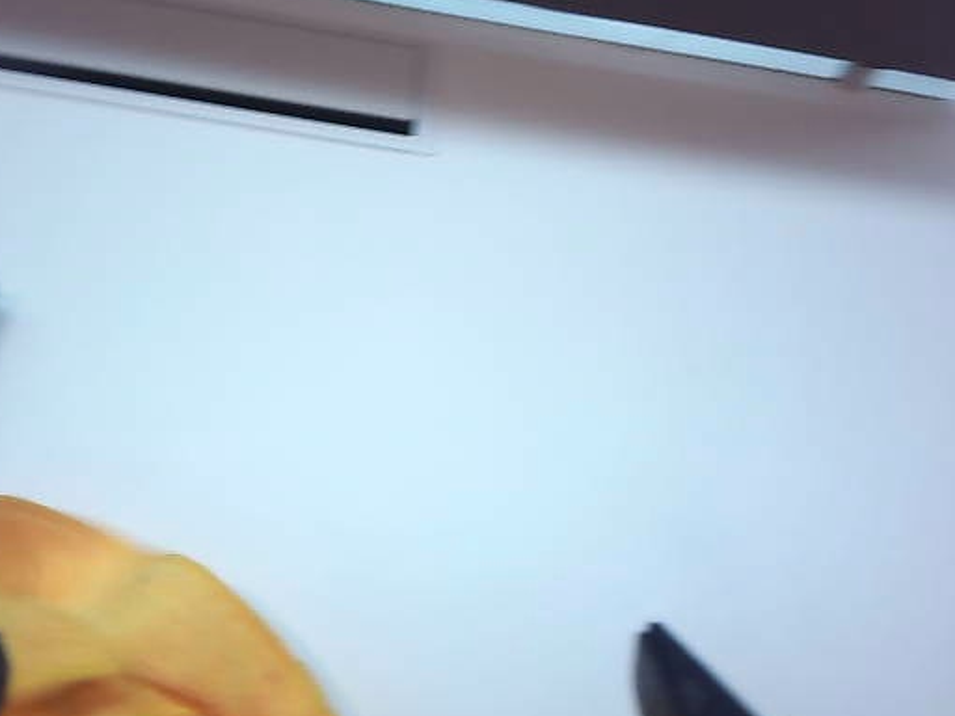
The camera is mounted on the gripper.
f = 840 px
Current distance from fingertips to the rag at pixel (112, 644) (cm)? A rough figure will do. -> 17
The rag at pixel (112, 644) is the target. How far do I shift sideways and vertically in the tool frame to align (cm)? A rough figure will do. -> left: 7, down: 12
